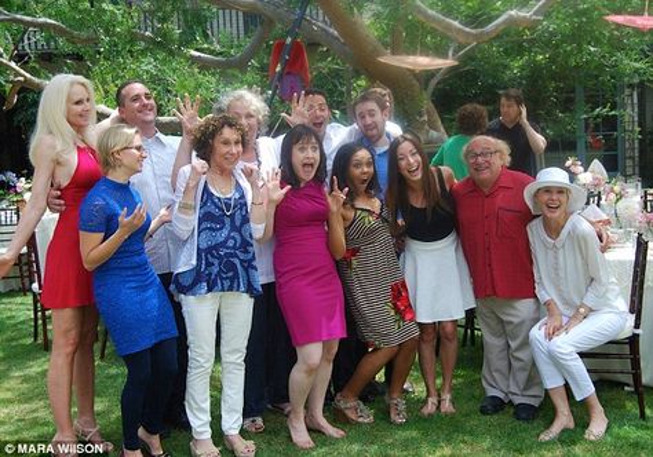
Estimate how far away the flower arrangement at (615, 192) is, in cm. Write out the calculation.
Opposite edges: (613, 177), (613, 205)
True size ≈ 18.1 cm
Size in pixels = 205 - 177 = 28 px
Focal length ≈ 760 px
Distance from the camera = focal length * true size / size in pixels = 760 * 18.1 / 28 = 491.3 cm
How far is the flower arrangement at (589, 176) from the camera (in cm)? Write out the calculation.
Opposite edges: (567, 158), (608, 181)
True size ≈ 30.3 cm
Size in pixels = sqrt((608 - 567)^2 + (181 - 158)^2) = 47 px
Distance from the camera = focal length * true size / size in pixels = 760 * 30.3 / 47 = 490.0 cm
